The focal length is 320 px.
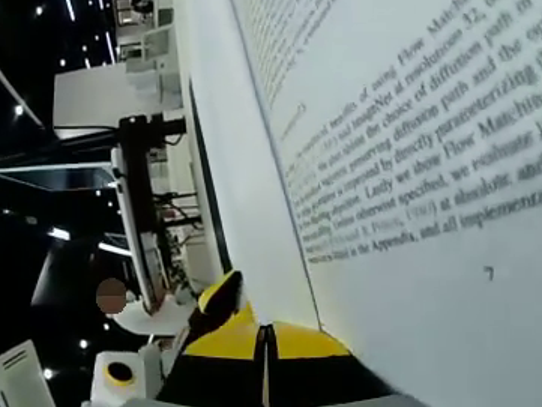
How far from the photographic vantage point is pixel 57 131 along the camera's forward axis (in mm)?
3872

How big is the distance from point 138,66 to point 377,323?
394.5 cm

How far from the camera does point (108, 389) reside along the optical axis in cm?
20.4

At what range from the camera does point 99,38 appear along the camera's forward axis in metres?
4.456

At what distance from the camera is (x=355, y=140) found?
0.211 ft

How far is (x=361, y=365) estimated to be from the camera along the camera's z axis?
0.262 ft

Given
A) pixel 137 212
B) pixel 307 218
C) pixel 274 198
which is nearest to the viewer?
pixel 307 218

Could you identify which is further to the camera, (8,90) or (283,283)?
(8,90)

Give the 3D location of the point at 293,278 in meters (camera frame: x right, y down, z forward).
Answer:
(0.009, 0.029, 0.122)

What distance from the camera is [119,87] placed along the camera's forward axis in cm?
380.9

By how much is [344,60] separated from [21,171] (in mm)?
576

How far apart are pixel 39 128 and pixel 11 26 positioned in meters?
1.561

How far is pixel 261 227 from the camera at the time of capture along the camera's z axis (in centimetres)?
15.4

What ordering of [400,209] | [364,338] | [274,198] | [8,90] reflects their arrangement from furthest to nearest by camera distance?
[8,90] → [274,198] → [364,338] → [400,209]

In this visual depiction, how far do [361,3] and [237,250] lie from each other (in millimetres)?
206

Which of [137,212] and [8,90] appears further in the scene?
[8,90]

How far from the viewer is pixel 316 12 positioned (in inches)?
2.58

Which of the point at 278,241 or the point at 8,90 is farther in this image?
the point at 8,90

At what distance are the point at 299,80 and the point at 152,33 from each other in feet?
10.617

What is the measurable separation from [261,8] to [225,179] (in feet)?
0.472

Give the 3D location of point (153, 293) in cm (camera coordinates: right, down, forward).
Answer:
(-20.0, 15.7, 50.6)

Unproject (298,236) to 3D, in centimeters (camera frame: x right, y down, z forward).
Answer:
(0.9, 1.1, 10.9)

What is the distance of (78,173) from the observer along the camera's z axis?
1.591ft
